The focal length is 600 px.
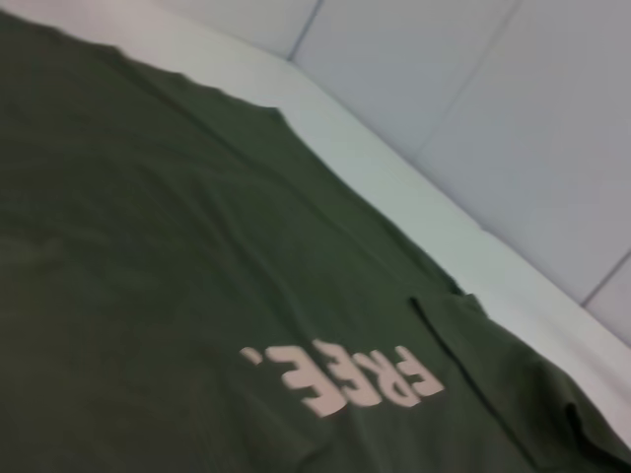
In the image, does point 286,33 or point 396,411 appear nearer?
point 396,411

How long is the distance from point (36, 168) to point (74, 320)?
148 millimetres

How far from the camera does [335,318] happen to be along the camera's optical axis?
0.447 metres

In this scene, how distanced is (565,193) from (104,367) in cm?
81.7

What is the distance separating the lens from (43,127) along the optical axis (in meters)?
0.452

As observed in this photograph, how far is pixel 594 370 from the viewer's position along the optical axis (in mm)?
680

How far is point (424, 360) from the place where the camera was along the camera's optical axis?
471 mm

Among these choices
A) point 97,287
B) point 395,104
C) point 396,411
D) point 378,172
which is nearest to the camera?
point 97,287

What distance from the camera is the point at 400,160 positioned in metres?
1.089

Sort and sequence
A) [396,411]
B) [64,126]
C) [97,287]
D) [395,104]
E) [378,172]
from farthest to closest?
[395,104]
[378,172]
[64,126]
[396,411]
[97,287]

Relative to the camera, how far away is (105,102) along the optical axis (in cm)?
55.4

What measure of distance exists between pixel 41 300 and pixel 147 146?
0.835ft

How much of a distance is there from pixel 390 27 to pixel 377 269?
0.724 m

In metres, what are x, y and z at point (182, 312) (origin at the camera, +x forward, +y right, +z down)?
(0.350, -0.074, 0.042)

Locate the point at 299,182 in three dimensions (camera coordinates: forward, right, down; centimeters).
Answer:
(65.9, -1.1, -6.4)

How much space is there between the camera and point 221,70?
90.0cm

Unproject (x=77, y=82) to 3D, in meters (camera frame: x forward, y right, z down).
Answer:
(0.559, -0.214, -0.147)

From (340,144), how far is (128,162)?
498 mm

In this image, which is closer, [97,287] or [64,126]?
[97,287]

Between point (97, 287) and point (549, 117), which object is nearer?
point (97, 287)

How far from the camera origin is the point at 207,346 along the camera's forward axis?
337 mm

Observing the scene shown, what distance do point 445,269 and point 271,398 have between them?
40.5cm

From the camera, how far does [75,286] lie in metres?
0.319
